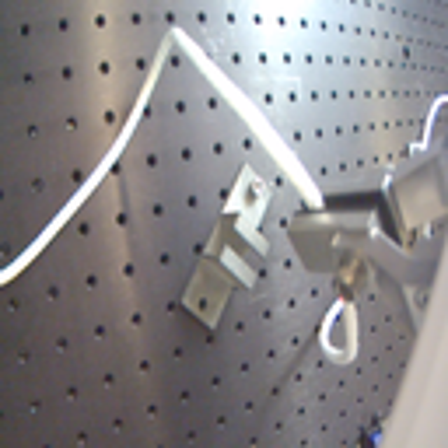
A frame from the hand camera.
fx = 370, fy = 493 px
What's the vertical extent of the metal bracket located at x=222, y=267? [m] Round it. In this pose, the height of the metal bracket located at x=222, y=267 is 0.03 metres.
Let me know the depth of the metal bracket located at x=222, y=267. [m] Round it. The metal bracket located at x=222, y=267 has a depth from the camera of 0.24 metres.
